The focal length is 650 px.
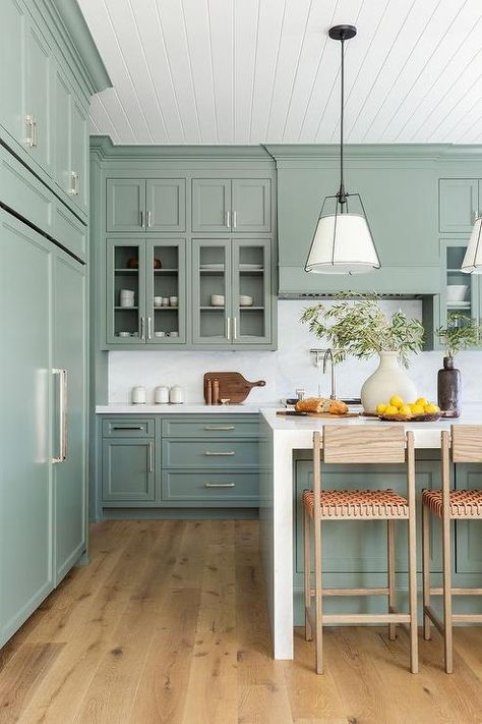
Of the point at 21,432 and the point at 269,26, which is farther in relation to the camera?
the point at 269,26

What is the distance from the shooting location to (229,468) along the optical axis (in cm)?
509

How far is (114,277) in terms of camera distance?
17.3ft

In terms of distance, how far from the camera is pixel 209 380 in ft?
17.8

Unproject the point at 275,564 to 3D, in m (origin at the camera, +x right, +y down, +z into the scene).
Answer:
(0.14, 0.83, 2.64)

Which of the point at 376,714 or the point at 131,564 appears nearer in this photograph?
the point at 376,714

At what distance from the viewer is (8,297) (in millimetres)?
2537

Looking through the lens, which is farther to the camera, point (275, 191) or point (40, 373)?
point (275, 191)

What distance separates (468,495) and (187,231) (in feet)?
11.0

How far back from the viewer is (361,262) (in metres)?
3.21

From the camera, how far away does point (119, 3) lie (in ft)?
10.3

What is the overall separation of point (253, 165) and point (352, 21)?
2.00m

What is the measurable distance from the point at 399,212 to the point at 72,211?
9.09ft

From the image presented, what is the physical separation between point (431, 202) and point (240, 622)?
145 inches

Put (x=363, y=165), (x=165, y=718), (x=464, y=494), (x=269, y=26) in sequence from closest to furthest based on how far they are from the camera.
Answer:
(x=165, y=718), (x=464, y=494), (x=269, y=26), (x=363, y=165)

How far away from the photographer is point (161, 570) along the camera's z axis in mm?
3781

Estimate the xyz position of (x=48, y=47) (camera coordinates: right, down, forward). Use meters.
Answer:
(-0.91, -1.49, 3.06)

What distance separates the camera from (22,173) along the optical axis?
269 centimetres

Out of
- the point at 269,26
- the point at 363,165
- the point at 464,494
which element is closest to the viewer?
the point at 464,494

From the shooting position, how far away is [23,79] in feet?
8.85

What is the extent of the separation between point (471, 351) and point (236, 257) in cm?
216

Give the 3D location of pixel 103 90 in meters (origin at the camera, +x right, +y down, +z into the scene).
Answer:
(-0.86, -1.70, 4.05)

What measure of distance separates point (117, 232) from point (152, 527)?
2354 mm
